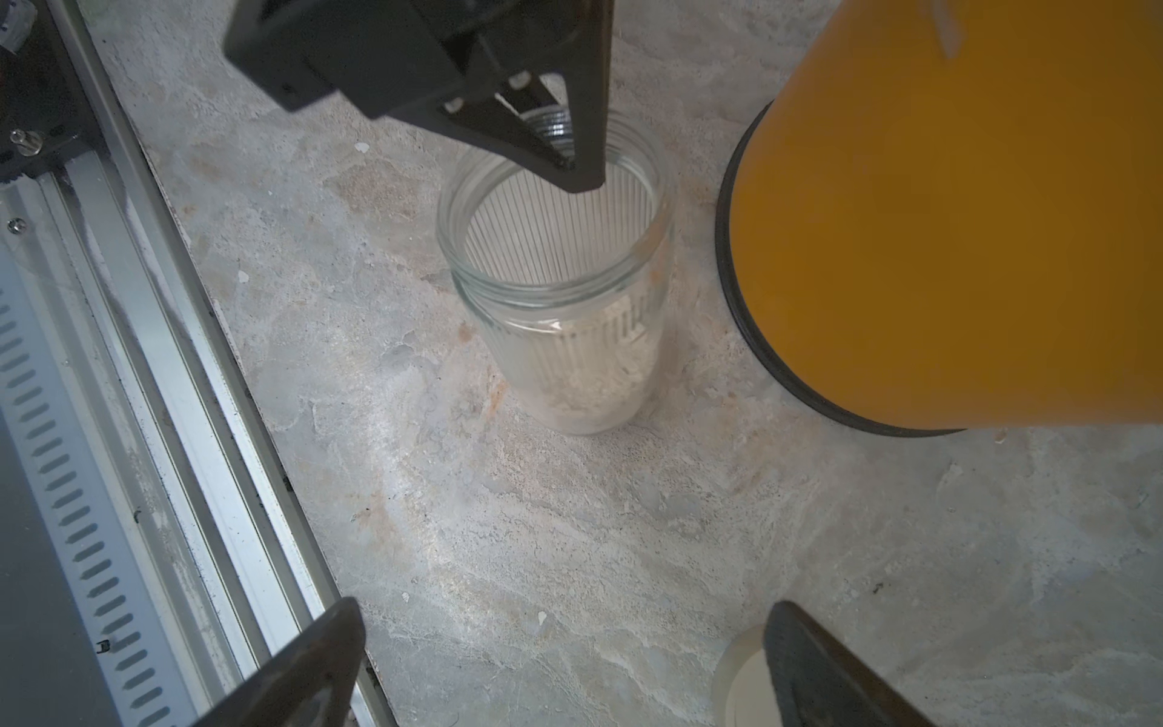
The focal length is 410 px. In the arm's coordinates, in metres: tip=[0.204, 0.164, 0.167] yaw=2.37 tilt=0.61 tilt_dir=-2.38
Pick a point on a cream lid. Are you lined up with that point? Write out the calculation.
Cream lid: pixel (739, 686)
Spot straight below the gripper: (561, 510)
Error right in the image: about 0.101 m
Error up in the image: about -0.088 m
Image right, in the arm's axes = (cos(yaw), sin(yaw)) = (cos(2.37), sin(2.37)) = (-0.717, 0.697)
Image up, in the arm's axes = (-sin(yaw), cos(yaw)) = (-0.697, -0.717)
Move = error right * image right + error up * image up = 0.101 * (-0.717, 0.697) + (-0.088) * (-0.697, -0.717) = (-0.011, 0.133) m
New position = tip + move = (0.204, 0.164) + (-0.011, 0.133) = (0.193, 0.297) m
Length of the move = sqrt((-0.011)^2 + 0.133^2) = 0.133 m
Lined up (within 0.02 m)? 0.133 >= 0.02, so no
